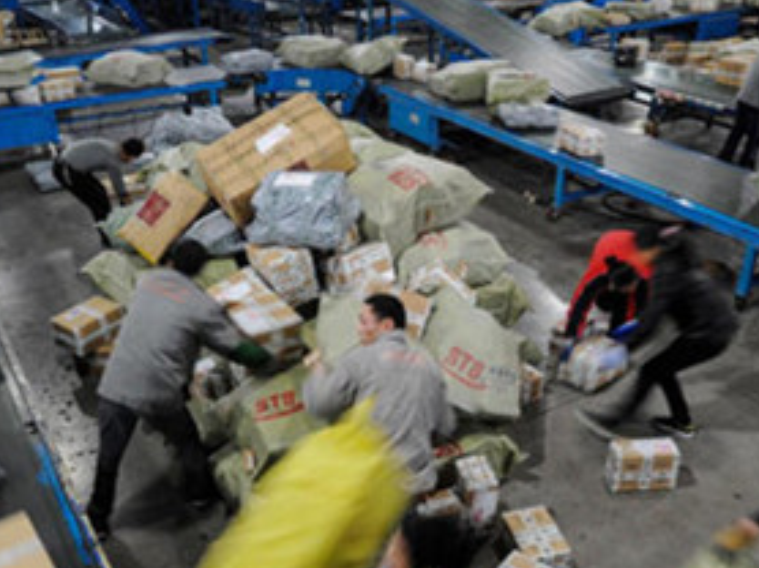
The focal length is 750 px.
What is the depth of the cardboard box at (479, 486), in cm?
383.8
